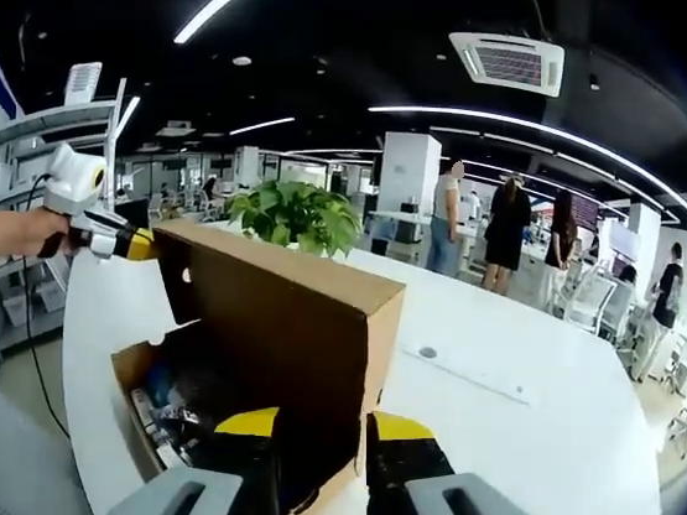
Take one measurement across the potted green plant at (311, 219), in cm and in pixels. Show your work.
True span ≈ 36.1 cm
Endpoints: (234, 198), (359, 232)
Span in pixels = √((359 − 234)² + (232 − 198)²) = 130 px
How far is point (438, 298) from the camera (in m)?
0.766
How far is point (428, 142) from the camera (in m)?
4.733
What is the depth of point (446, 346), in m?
0.520
